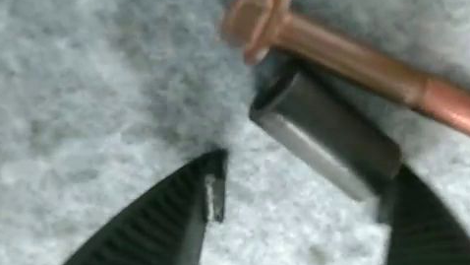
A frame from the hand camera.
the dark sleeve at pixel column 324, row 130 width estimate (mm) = 16
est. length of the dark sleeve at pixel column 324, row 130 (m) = 0.04
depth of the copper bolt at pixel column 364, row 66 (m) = 0.09
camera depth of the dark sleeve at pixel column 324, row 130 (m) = 0.09
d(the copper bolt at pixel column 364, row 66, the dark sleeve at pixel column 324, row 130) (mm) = 16
